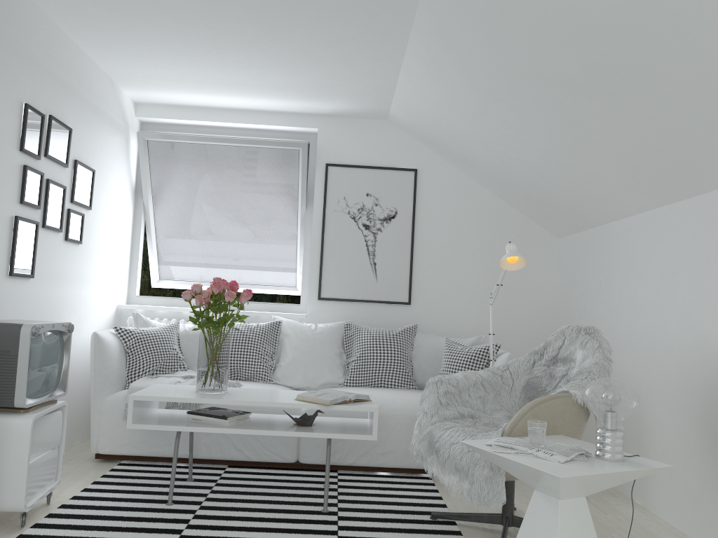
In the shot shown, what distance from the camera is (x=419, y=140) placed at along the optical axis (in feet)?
16.0

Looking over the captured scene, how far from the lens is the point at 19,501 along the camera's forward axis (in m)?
2.52

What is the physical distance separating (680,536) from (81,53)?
4223 millimetres

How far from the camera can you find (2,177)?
3014 millimetres

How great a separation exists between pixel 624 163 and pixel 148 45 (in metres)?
2.78

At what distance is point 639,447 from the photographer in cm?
344

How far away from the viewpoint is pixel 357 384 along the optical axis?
417 cm

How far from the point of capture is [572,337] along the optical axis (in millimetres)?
3074

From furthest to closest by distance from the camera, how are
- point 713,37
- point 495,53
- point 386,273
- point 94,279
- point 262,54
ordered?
point 386,273 > point 94,279 > point 262,54 > point 495,53 > point 713,37

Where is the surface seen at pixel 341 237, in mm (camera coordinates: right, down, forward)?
(-134, -243, 4844)

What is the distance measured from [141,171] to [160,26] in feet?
5.32

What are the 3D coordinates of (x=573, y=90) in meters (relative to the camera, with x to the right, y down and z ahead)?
(0.99, -0.82, 2.87)

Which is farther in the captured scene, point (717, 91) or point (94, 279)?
point (94, 279)

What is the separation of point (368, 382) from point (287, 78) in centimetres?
210

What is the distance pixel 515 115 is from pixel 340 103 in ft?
5.07

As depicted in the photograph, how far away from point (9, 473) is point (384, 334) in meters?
2.45

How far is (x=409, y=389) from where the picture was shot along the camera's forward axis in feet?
13.6

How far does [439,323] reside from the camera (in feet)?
15.9

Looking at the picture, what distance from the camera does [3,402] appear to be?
8.38 ft

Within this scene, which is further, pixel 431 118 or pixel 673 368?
pixel 431 118

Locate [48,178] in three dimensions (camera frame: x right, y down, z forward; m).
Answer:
(-1.74, -0.51, 3.48)

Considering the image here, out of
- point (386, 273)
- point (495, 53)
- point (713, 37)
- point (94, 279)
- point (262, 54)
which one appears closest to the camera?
point (713, 37)

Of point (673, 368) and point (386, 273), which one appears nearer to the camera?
point (673, 368)
